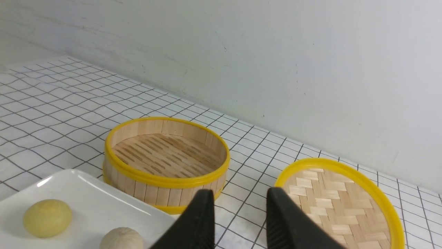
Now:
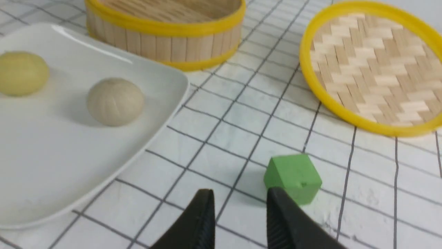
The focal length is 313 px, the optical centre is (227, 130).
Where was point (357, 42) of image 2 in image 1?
[317, 193]
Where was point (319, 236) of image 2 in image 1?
on the gripper
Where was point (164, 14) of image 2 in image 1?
[166, 161]
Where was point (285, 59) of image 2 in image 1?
[260, 201]
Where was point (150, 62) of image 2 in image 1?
[151, 208]
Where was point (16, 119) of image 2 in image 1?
out of view
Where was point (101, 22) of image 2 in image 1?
[117, 173]
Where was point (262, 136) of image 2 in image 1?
out of view
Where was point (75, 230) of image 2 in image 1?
out of view
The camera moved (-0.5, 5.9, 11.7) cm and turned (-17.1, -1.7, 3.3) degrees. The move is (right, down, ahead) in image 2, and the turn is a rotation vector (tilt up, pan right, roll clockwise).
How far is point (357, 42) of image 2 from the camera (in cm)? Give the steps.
Match in image 1: (317, 193)
Lens distortion: small
Without the rotation = (317, 193) rotated by (17.1, 1.7, -3.3) degrees = (327, 93)
Shift in y = 93 - 42 = 51 px
Pixels from centre = 93 - 130 = -37 px
Depth = (focal length * move down - pixels from centre * move ahead) / shift = (313 * 5.9 - (-37) * 11.7) / 51 = (1846.7 - (-432.9)) / 51 = 2279.6 / 51 = 44.7 cm
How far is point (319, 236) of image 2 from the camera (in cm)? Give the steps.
Match in image 1: it moves with the camera, so can't triangulate
Depth ~ 8.2 cm
